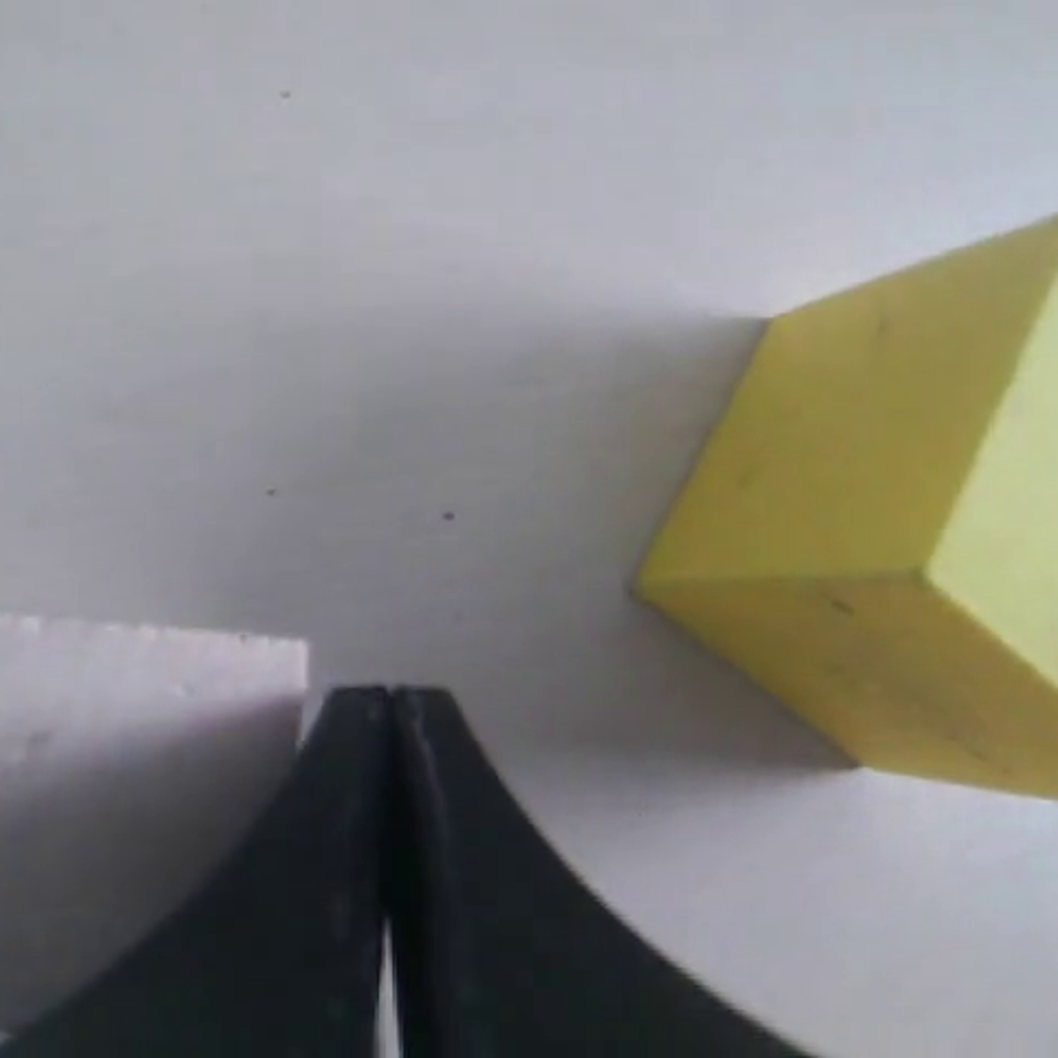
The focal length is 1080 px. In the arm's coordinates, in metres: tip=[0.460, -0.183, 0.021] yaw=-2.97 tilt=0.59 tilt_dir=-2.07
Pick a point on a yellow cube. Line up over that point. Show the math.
Yellow cube: at (880, 534)
Spot straight below the gripper: (282, 720)
Error right in the image ≈ 0.061 m
Error up in the image ≈ 0.027 m
Image right, in the arm's axes = (cos(yaw), sin(yaw)) = (cos(-2.97), sin(-2.97)) = (-0.985, -0.171)
Image up, in the arm's axes = (-sin(yaw), cos(yaw)) = (0.171, -0.985)
Move = error right × image right + error up × image up = 0.061 × (-0.985, -0.171) + 0.027 × (0.171, -0.985) = (-0.055, -0.037) m
New position = tip + move = (0.460, -0.183) + (-0.055, -0.037) = (0.405, -0.220) m
Length of the move = √((-0.055)² + (-0.037)²) = 0.066 m
Lined up before the move (within 0.02 m)? 0.066 ≥ 0.02, so no
